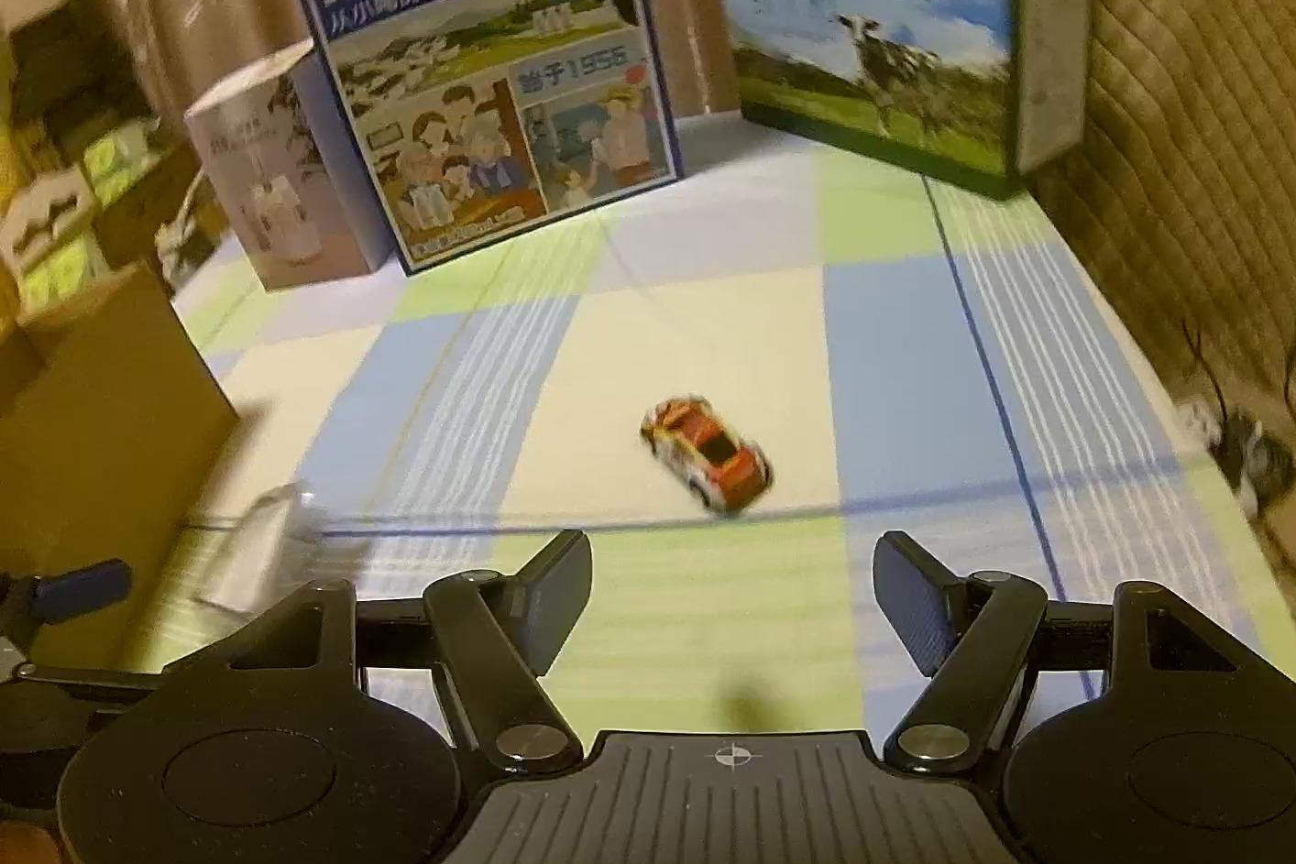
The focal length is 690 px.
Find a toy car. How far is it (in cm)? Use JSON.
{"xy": [725, 472], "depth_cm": 26.7}
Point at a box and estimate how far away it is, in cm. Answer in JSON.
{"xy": [914, 29], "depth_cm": 39.3}
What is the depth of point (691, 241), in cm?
43.9
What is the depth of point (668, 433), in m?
0.285
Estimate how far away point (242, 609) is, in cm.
22.1
